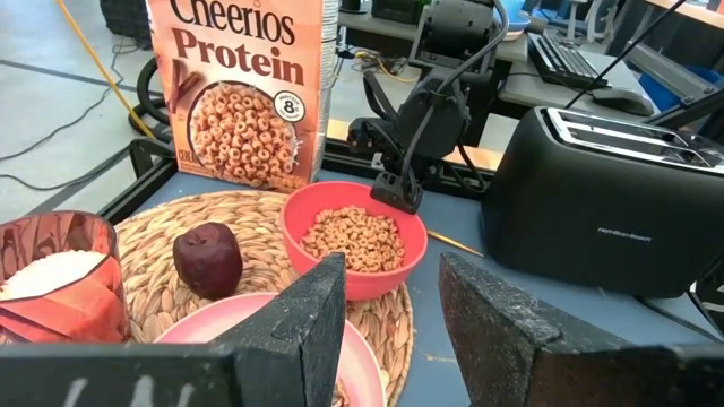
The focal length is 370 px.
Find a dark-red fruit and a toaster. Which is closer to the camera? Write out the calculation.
Dark-red fruit: pixel (207, 254), depth: about 32.4 cm
Toaster: pixel (604, 198), depth: about 37.2 cm
Depths: 32.4 < 37.2
Closer: dark-red fruit
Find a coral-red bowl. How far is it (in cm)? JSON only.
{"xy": [335, 193], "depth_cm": 42.7}
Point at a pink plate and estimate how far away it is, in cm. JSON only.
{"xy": [217, 317], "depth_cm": 32.6}
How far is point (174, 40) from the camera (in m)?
0.430
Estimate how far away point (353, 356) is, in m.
0.317
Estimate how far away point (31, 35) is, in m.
3.121
